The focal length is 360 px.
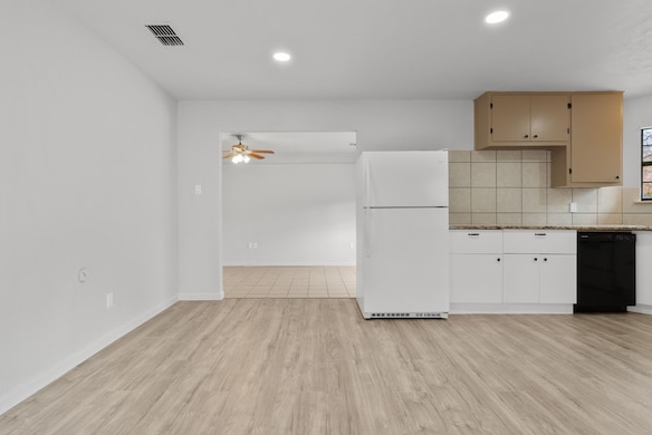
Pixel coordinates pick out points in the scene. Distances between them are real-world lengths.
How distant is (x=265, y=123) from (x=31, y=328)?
296cm

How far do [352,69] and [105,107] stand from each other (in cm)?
211

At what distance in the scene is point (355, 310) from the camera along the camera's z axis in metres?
3.85

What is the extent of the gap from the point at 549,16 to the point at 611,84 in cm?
192

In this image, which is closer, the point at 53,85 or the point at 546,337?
the point at 53,85

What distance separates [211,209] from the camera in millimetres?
4320

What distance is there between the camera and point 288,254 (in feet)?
24.8

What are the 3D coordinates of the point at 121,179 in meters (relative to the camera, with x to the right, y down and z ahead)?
(-1.74, -0.33, 3.07)

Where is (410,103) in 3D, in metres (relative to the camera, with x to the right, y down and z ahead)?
(1.02, -1.38, 4.25)

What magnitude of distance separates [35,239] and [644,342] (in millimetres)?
4403

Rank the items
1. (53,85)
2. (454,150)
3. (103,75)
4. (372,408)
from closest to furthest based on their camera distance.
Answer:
(372,408) < (53,85) < (103,75) < (454,150)

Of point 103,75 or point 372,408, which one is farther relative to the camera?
point 103,75

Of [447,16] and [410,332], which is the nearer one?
[447,16]

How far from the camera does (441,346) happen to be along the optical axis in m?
2.80

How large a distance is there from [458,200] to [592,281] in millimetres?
1565

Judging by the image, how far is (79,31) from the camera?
2.52 m

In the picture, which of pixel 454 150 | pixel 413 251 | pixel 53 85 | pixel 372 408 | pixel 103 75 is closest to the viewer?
pixel 372 408

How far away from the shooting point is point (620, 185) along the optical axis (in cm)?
395

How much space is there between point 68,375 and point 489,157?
4410 mm

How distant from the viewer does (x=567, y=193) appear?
13.7ft

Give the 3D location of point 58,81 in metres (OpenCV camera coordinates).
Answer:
(-1.72, -0.87, 2.33)

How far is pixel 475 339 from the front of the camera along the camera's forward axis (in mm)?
2944

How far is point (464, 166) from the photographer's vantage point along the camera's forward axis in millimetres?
4230
